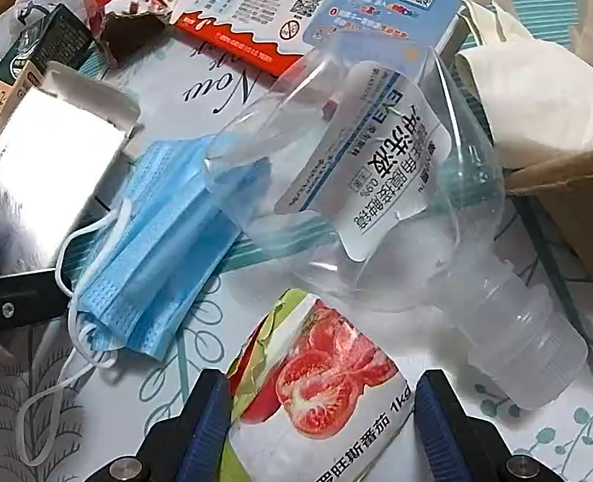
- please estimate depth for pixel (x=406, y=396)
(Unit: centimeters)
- 11.6 centimeters
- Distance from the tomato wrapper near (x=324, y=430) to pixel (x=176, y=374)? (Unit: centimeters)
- 6.2 centimeters
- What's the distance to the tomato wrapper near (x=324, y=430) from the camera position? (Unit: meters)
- 0.104 meters
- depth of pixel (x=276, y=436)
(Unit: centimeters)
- 10.3 centimeters
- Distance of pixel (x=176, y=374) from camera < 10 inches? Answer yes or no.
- yes
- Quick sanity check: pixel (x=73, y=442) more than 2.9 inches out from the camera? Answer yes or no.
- yes
